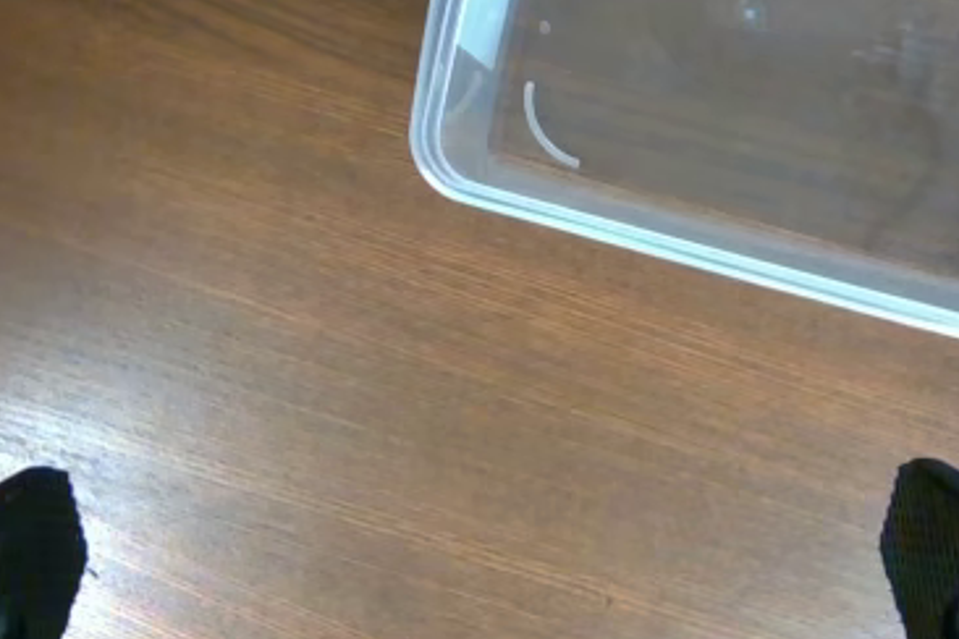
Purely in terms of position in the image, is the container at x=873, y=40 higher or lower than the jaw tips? higher
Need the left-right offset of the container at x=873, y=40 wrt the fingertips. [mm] right by 147 mm
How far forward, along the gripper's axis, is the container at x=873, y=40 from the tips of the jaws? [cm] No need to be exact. around 25 cm
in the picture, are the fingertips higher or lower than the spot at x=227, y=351 lower
